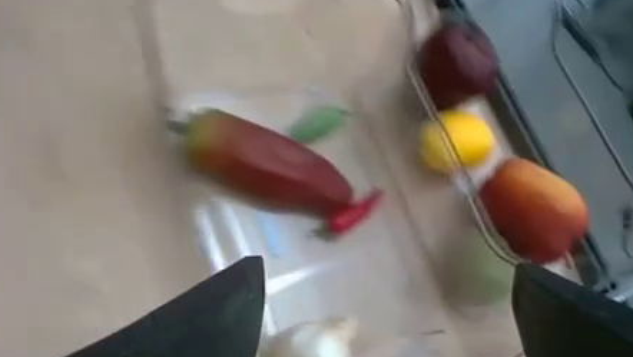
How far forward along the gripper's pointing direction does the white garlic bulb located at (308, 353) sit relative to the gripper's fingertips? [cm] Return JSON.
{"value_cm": 12.4}
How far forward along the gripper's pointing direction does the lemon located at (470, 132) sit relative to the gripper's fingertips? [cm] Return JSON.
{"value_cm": 27.7}
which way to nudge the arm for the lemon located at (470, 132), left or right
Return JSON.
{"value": "right"}
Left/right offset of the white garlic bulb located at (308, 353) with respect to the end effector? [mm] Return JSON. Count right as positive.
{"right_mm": -35}
